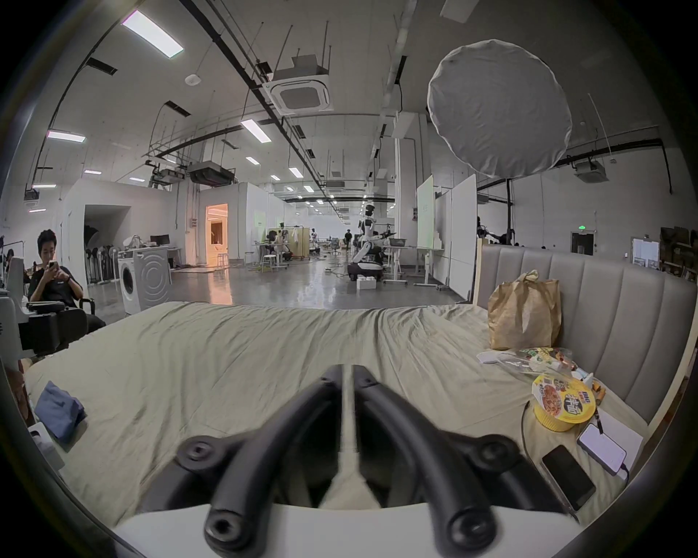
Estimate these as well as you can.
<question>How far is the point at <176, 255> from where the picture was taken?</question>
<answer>5.39 m</answer>
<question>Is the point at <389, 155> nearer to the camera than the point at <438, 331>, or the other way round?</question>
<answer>the point at <438, 331></answer>
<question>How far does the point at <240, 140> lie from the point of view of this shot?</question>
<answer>5.24 m</answer>
